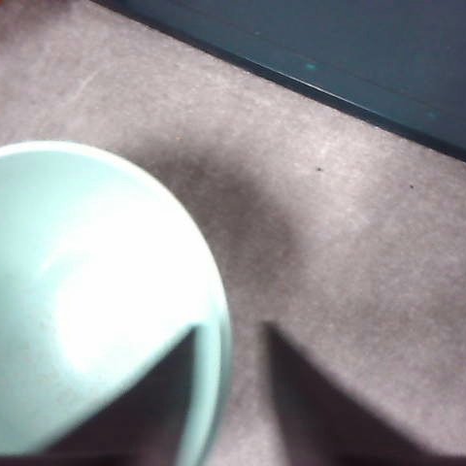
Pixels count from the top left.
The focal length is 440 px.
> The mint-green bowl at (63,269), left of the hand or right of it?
Left, no doubt.
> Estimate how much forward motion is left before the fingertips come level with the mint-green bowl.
0.054 m.
